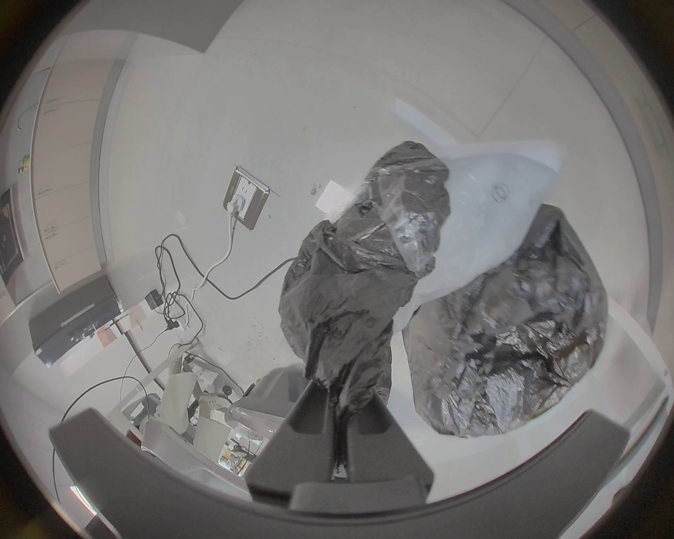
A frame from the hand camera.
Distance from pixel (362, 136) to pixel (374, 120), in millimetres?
37
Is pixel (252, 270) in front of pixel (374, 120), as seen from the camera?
No.
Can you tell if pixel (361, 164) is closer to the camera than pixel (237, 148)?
Yes.
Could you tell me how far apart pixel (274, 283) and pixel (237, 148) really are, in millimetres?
347
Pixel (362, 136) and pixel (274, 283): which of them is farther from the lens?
pixel (274, 283)
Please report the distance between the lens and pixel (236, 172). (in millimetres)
368
